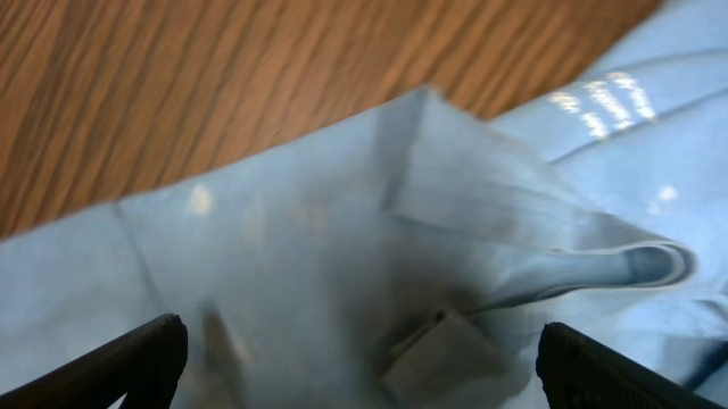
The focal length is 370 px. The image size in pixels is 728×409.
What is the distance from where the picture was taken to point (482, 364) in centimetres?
12.0

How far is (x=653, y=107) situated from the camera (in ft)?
0.416

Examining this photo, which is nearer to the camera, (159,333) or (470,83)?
(159,333)

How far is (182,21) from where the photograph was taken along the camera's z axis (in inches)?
5.29

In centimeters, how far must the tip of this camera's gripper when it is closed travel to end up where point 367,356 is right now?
3.6

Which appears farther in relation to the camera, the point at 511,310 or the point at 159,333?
the point at 511,310

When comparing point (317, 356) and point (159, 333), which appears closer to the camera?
point (159, 333)

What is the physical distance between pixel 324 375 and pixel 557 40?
143mm

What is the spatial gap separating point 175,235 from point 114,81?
0.062 metres

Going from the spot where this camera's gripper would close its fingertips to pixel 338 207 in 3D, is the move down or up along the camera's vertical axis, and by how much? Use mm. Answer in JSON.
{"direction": "up", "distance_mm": 33}

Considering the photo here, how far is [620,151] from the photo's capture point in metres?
0.125

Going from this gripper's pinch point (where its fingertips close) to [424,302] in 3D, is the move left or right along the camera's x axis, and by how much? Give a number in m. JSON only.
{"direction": "right", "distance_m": 0.021}

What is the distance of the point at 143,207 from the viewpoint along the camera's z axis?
0.431 ft

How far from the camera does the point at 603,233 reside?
12.0 cm

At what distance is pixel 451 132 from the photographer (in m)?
0.128

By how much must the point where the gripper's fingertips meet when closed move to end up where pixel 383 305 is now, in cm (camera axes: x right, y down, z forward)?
(0.7, 0.0, 3.2)

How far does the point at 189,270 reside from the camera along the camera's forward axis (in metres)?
0.130

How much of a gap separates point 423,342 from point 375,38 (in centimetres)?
10.7

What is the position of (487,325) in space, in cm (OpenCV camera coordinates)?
(4.1, 4.0, 12.3)

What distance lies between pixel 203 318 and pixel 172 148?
0.062m

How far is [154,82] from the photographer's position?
5.25 inches

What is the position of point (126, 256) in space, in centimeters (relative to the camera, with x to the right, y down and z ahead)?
(-8.5, 1.8, 13.1)

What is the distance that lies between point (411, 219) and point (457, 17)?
0.074 meters

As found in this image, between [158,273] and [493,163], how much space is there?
0.402 feet

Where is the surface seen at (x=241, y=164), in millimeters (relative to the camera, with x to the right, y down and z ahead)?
(-44, -15, 131)
